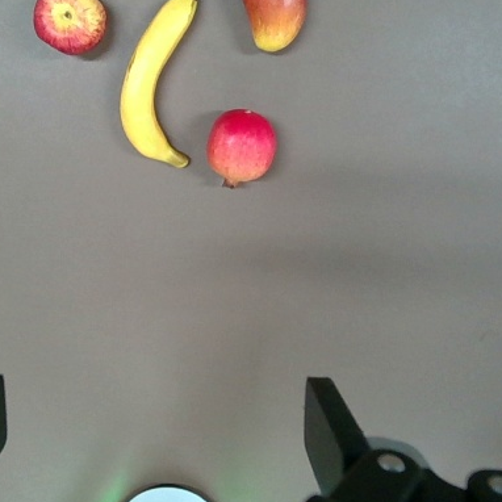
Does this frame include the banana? yes
